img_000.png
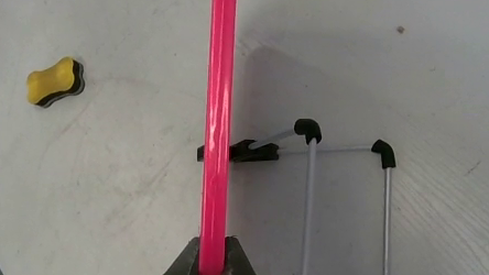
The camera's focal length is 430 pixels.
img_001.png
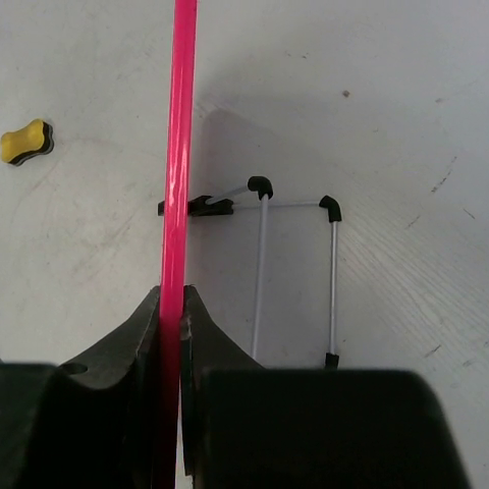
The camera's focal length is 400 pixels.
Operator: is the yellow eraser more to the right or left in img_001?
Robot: Left
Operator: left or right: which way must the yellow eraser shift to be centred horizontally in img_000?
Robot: Right
